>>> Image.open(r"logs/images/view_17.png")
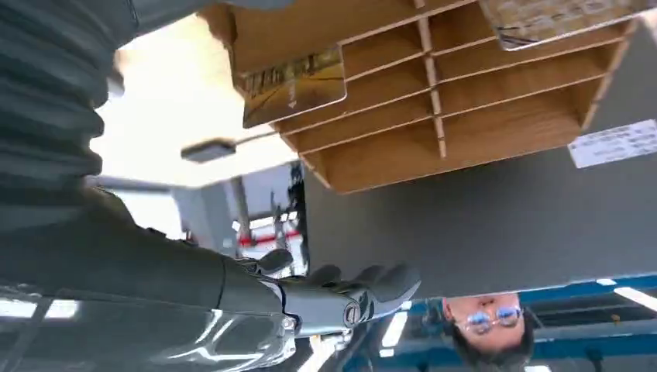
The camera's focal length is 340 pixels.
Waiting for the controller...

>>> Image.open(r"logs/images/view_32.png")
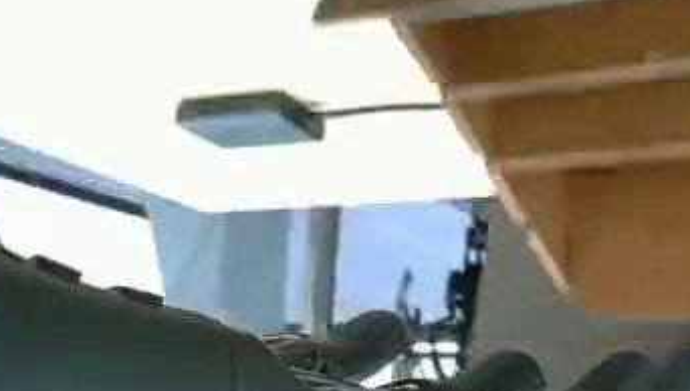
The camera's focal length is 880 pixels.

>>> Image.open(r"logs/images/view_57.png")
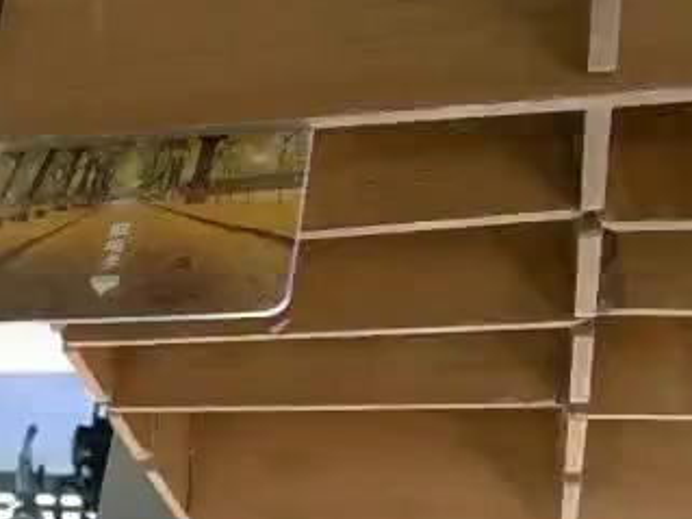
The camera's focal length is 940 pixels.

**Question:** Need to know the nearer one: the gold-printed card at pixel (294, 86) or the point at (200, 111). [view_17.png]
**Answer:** gold-printed card at pixel (294, 86)

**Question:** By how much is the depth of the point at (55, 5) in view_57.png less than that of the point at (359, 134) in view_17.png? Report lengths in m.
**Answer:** 0.073

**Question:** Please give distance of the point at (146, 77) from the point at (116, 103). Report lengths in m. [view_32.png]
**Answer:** 0.051

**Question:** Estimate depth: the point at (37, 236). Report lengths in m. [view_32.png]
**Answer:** 4.025

